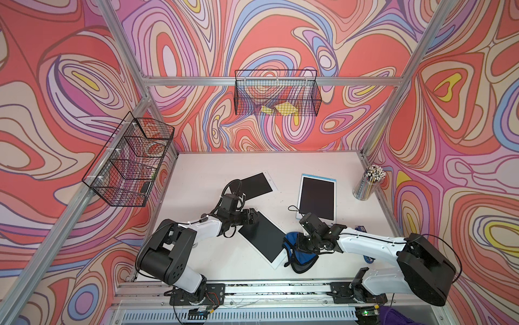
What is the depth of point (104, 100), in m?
0.71
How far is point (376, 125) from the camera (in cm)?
113.0
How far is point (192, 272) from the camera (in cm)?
59.0
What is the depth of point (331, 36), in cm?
81.1
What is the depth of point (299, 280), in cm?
78.6
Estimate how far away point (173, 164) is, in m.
1.22
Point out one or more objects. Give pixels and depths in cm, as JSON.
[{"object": "yellow sticky notes", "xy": [284, 108], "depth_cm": 92.3}]
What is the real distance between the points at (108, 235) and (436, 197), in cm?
124.0
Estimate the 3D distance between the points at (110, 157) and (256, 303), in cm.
74.2
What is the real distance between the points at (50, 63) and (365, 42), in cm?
106.0
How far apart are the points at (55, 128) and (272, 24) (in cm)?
79.4
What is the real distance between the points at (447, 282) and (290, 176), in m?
0.75
